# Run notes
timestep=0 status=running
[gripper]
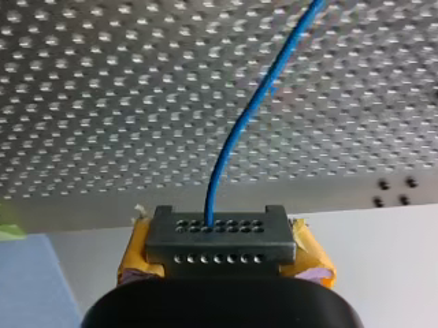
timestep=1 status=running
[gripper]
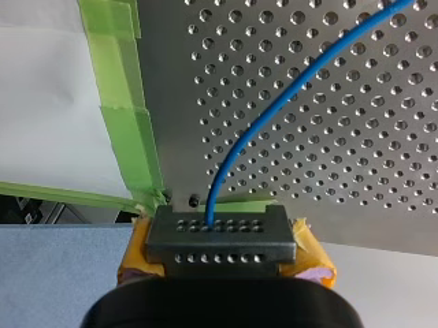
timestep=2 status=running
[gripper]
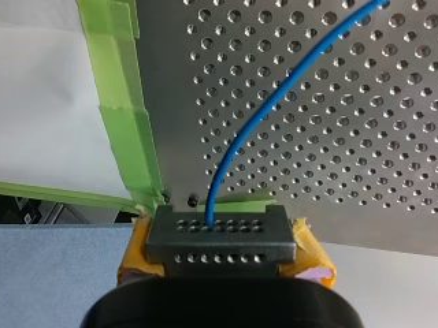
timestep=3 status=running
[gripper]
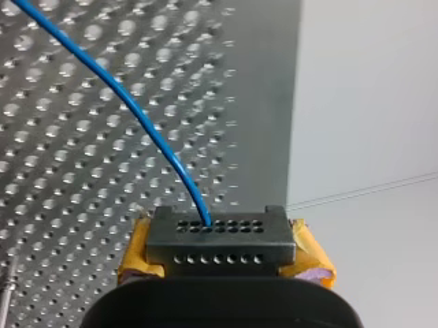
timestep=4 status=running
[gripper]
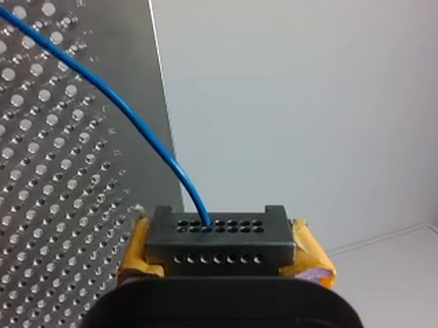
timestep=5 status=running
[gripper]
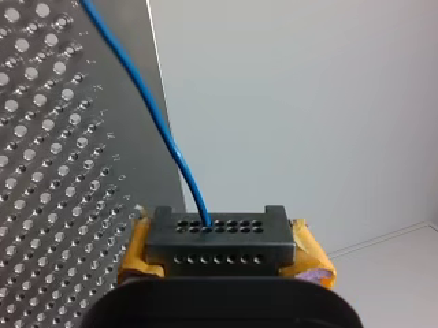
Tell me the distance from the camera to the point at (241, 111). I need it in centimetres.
108.7

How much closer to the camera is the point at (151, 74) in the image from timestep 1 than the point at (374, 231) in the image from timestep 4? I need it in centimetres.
116.5

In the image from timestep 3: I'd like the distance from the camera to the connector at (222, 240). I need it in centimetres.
11.1

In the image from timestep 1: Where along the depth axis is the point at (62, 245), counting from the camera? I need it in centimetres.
47.0

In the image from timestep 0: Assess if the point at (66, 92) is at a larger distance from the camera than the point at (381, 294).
no

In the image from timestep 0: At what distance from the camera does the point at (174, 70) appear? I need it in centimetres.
33.4

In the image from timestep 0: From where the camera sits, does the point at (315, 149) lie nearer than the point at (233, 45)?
no

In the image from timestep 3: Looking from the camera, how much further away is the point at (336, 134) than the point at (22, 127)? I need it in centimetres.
93.5

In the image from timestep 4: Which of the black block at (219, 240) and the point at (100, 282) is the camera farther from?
point at (100, 282)

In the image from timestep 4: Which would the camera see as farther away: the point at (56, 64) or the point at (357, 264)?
point at (357, 264)

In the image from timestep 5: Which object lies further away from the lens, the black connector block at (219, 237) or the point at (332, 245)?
point at (332, 245)

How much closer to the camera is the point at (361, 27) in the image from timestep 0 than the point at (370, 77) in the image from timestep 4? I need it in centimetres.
88.0

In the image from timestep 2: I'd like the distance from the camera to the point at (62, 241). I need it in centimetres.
46.5

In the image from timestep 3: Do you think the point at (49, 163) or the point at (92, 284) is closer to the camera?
point at (49, 163)

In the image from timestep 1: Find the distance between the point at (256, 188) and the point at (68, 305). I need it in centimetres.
32.0

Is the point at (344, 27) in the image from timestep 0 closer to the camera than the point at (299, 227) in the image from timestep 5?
no

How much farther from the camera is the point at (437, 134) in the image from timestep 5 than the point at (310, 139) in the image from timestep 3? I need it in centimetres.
18.9

